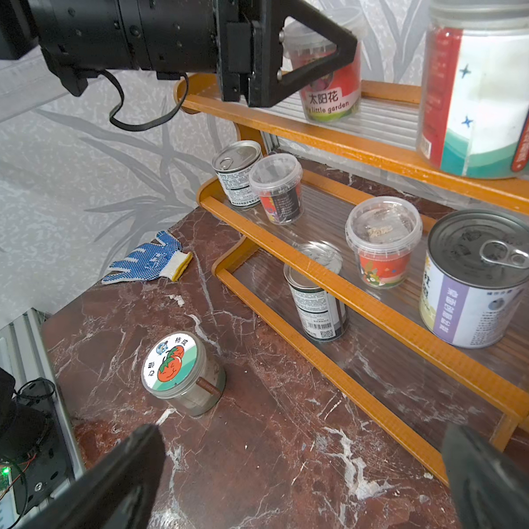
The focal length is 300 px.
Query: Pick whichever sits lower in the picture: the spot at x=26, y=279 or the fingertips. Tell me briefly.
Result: In the picture, the fingertips appear lower than the spot at x=26, y=279.
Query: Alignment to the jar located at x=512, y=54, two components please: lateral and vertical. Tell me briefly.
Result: 3.7 inches right and 4.3 inches up in the gripper frame.
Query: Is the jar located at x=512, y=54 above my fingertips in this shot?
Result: Yes.
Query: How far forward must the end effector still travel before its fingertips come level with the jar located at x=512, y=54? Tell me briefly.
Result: 4.0 inches in the pointing direction.
